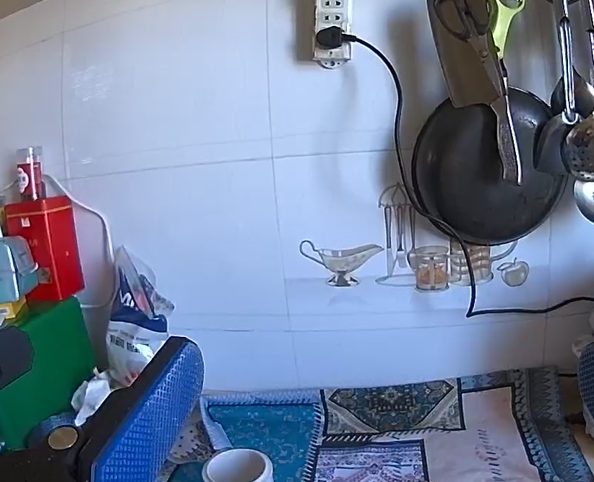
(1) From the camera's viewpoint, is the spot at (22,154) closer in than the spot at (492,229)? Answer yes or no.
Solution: no
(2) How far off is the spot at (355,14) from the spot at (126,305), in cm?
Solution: 58.0
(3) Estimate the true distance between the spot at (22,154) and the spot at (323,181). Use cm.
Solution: 59.7
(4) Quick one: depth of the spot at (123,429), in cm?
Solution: 8.6
